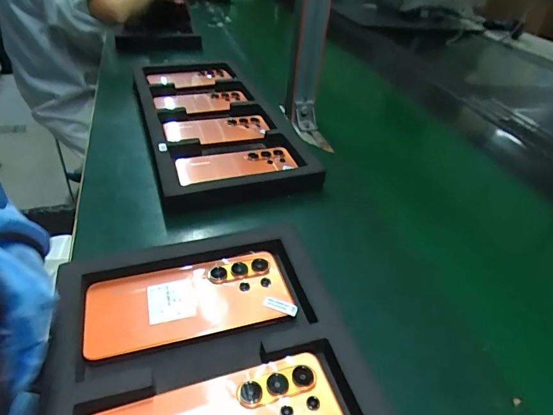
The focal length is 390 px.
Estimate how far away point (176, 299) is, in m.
0.34
